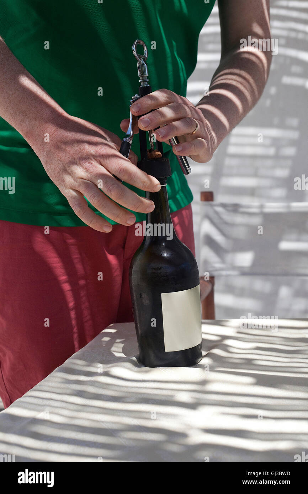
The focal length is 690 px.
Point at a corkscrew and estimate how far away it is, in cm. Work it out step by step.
Location: (150, 154)
Edges: (133, 43), (158, 178)
Apparent size = √((158 − 133)² + (178 − 43)²) = 137 px
Physical size ≈ 18.8 cm
Depth = focal length × physical size ÷ apparent size = 690 × 18.8 ÷ 137 = 94.7 cm
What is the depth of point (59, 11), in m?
1.085
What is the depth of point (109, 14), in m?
1.104
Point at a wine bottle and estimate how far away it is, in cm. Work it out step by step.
Location: (164, 292)
Edges: (154, 167), (172, 366)
Apparent size = √((172 − 154)² + (366 − 167)²) = 200 px
Physical size ≈ 27.5 cm
Depth = focal length × physical size ÷ apparent size = 690 × 27.5 ÷ 200 = 94.9 cm
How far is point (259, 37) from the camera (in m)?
1.281
